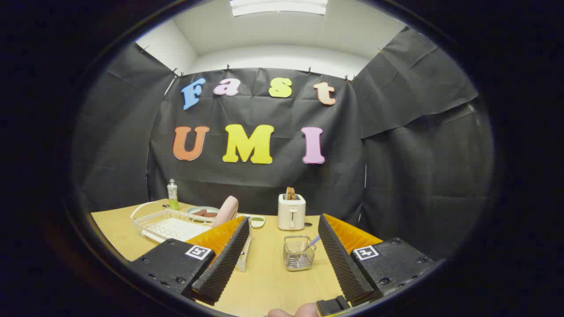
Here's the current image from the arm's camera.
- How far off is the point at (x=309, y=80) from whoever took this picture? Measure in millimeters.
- 1083 mm.
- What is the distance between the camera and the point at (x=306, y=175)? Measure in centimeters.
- 96.7 cm.
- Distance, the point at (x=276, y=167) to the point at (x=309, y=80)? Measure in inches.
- 37.2 in.
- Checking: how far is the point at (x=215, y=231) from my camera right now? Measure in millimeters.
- 98 mm.
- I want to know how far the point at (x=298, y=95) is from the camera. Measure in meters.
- 1.048 m.
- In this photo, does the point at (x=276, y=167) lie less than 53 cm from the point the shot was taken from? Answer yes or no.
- No.
